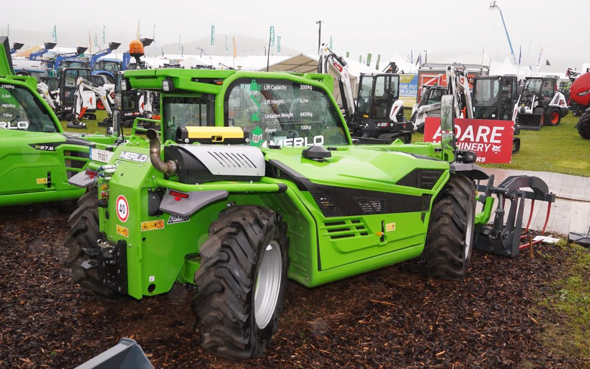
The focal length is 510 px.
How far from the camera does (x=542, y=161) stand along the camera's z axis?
14.5m

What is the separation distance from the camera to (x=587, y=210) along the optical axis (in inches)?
334

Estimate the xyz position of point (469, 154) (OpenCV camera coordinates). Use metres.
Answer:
(2.00, -0.35, 5.89)

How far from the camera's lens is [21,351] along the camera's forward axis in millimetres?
3559

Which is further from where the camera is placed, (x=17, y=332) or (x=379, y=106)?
(x=379, y=106)

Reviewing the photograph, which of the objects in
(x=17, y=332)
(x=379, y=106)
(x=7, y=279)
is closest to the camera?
(x=17, y=332)

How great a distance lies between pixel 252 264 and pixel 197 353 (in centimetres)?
83

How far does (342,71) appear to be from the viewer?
432 inches

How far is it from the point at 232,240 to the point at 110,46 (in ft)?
111

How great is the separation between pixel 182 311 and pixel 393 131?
14.7 metres

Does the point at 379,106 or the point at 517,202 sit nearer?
the point at 517,202

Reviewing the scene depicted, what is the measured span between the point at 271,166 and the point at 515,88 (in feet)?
59.6

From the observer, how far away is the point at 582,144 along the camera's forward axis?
18.9m

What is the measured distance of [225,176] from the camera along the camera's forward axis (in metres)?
3.36

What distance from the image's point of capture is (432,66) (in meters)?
33.5

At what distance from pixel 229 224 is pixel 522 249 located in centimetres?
448

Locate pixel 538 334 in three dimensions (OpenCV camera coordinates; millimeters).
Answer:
(1953, 1200, 4129)

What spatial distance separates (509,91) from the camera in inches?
762

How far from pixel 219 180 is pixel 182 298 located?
1515mm

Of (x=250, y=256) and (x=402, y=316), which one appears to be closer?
(x=250, y=256)

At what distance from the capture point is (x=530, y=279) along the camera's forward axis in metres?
5.37

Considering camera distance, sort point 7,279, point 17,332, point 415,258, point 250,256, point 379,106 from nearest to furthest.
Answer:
point 250,256
point 17,332
point 7,279
point 415,258
point 379,106

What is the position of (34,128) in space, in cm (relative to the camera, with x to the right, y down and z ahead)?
(-385, -82, 761)
